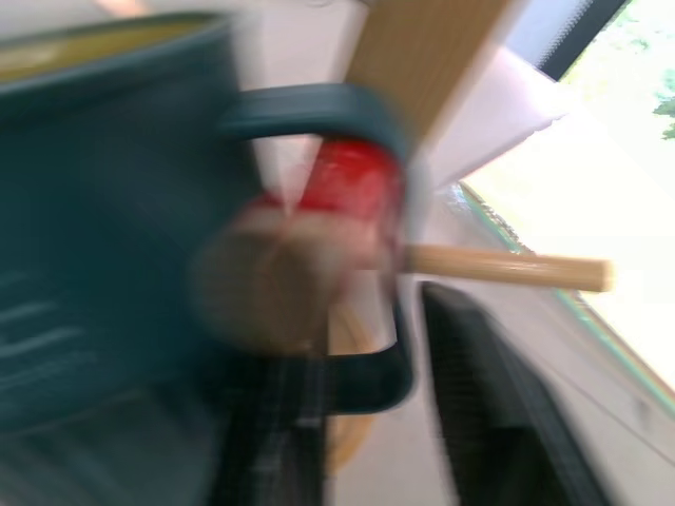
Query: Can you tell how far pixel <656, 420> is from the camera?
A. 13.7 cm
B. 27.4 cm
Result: B
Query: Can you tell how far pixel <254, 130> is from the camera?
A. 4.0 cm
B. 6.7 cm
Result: B
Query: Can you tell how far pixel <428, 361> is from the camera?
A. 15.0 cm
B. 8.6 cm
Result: B
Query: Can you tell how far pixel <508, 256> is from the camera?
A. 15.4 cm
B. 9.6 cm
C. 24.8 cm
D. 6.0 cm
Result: B
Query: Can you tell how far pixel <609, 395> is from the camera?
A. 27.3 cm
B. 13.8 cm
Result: A
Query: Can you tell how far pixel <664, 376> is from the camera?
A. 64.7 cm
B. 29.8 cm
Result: B
